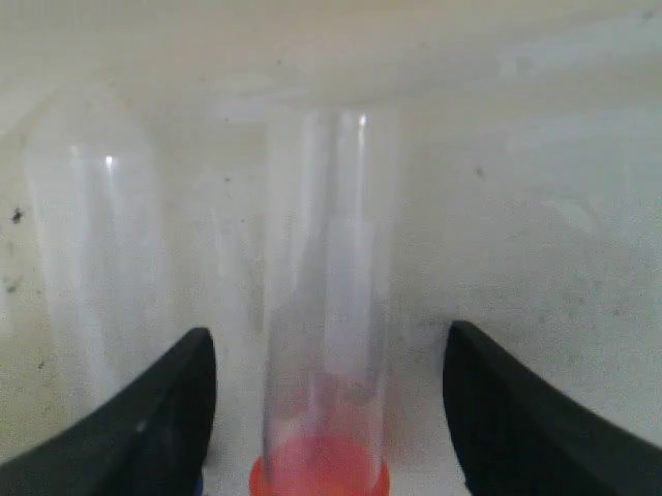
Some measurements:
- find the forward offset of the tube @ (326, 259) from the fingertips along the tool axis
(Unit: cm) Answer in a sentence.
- Projected onto the approach axis, the distance from the fingertips to the tube @ (326, 259) comes to 1.0 cm.
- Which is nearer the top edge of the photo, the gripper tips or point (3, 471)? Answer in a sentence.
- The gripper tips are nearer the top of the photo than point (3, 471).
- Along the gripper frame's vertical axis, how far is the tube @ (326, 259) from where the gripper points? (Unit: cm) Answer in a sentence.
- The TCP, moving up or down in the gripper's frame to center on the tube @ (326, 259), needs to go 2.2 cm up.
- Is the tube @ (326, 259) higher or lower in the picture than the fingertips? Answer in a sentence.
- In the picture, the tube @ (326, 259) appears higher than the fingertips.
